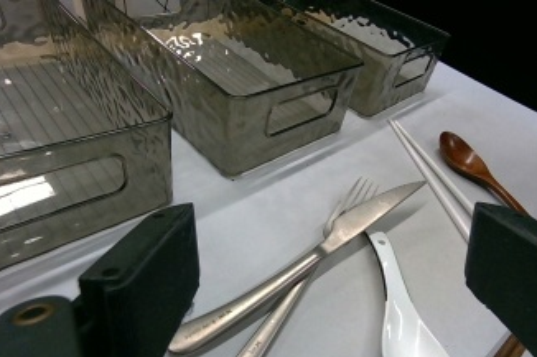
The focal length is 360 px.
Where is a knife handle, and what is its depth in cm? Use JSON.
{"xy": [196, 333], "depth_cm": 20.0}
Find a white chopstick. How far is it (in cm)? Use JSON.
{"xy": [419, 158], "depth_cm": 37.6}
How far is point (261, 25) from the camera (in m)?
0.40
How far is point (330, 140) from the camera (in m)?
0.37
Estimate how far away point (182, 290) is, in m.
0.08
